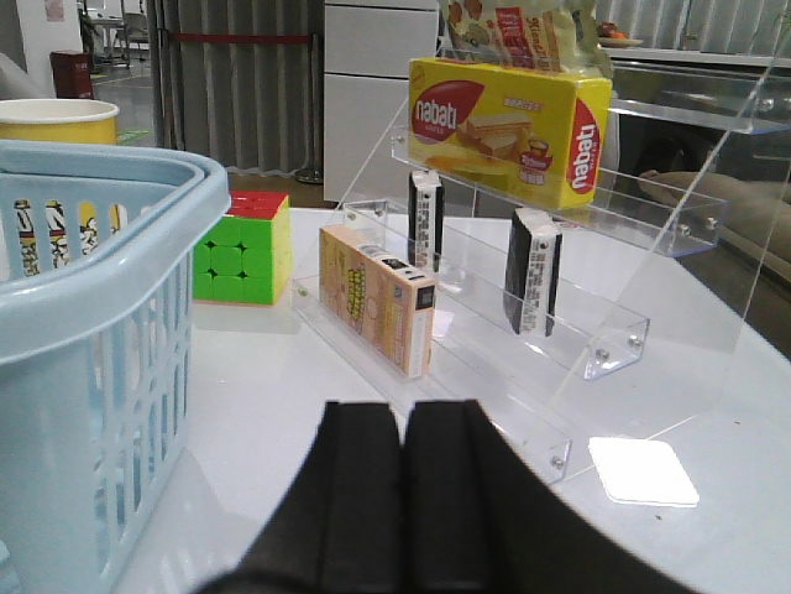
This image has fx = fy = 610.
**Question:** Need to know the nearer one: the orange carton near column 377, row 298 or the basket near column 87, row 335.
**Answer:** The basket.

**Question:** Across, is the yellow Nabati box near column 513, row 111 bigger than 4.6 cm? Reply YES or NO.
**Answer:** YES.

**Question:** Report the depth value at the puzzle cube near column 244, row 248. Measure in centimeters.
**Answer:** 58.0 cm.

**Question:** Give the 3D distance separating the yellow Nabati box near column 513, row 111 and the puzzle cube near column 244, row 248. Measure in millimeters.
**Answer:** 278 mm.

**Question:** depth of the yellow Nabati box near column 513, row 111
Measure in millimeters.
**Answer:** 459 mm.

